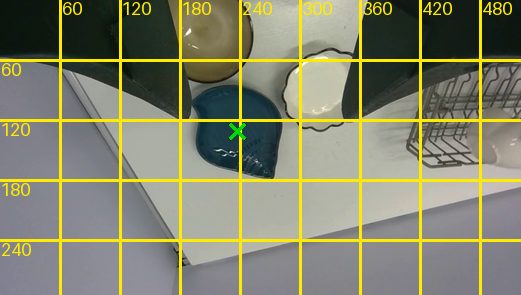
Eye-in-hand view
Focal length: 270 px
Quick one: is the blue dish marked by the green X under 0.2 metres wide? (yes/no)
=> Yes
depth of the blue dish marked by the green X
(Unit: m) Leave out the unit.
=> 0.487
